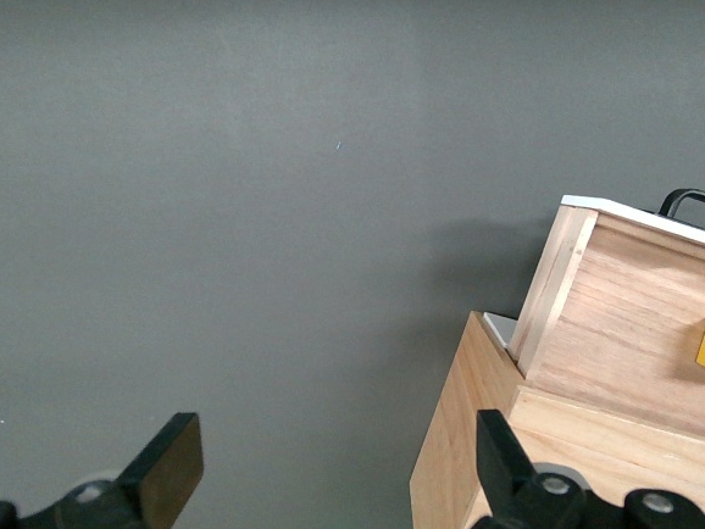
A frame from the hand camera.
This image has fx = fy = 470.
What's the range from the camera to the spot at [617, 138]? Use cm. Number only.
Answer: 52.3
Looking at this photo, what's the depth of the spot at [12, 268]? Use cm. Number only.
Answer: 60.2
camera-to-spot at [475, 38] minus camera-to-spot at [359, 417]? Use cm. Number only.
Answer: -11.0
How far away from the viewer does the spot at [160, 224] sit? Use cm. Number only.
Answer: 57.8
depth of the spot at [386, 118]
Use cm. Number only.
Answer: 53.4
